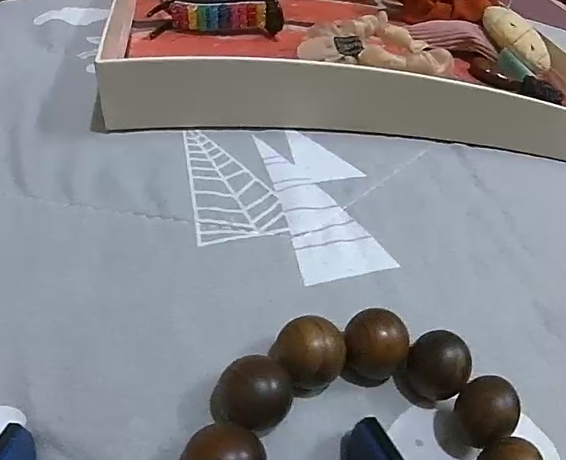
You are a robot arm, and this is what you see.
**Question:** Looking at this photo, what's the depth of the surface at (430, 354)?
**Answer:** 12.3 cm

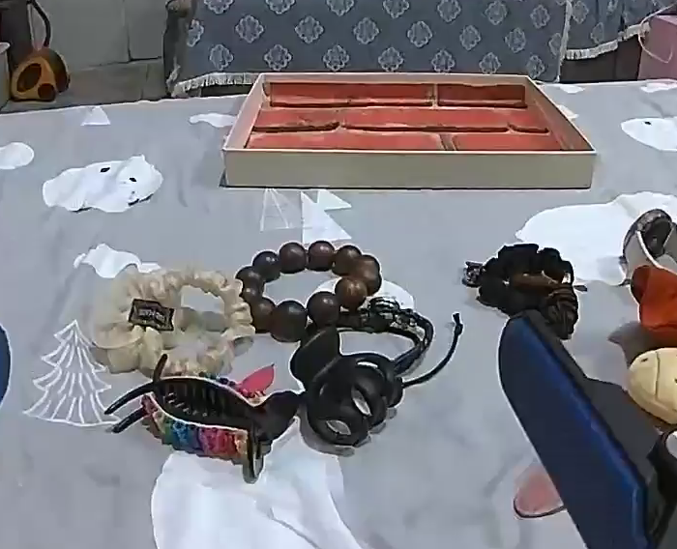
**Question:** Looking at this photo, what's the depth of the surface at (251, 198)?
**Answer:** 49.3 cm

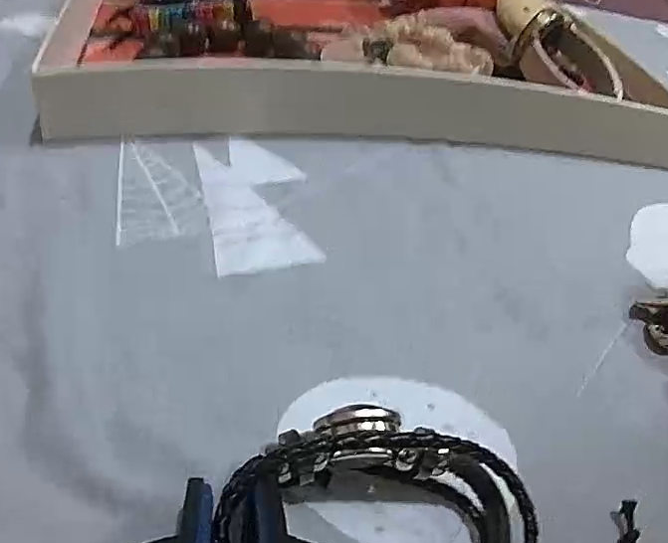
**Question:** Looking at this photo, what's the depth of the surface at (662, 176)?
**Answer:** 29.7 cm

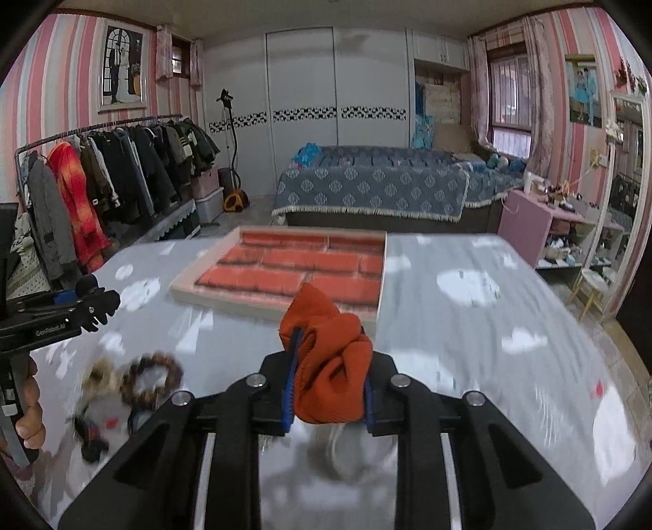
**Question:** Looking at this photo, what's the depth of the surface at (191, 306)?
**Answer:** 36.2 cm

